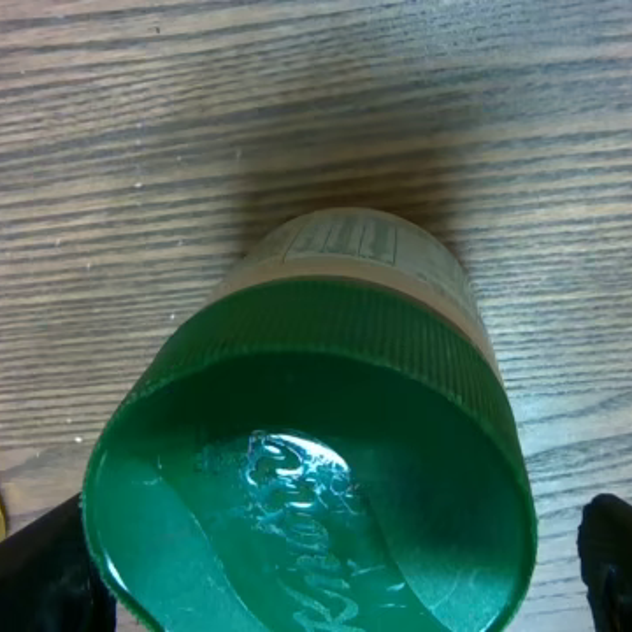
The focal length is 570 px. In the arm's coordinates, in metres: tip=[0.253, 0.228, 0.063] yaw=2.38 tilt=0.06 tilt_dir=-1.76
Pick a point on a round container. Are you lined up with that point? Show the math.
Round container: pixel (306, 494)
Going straight down, the gripper lands at: (364, 522)
Offset right in the image ≈ -0.007 m
Offset up in the image ≈ 0.017 m
Image right, in the arm's axes = (cos(yaw), sin(yaw)) = (cos(2.38), sin(2.38)) = (-0.724, 0.690)
Image up, in the arm's axes = (-sin(yaw), cos(yaw)) = (-0.690, -0.724)
Move = offset right × image right + offset up × image up = -0.007 × (-0.724, 0.690) + 0.017 × (-0.690, -0.724) = (-0.007, -0.017) m
New position = tip + move = (0.253, 0.228) + (-0.007, -0.017) = (0.246, 0.211) m
Distance to move = √((-0.007)² + (-0.017)²) = 0.018 m
Lined up (within 0.02 m)? 0.018 < 0.02, so yes
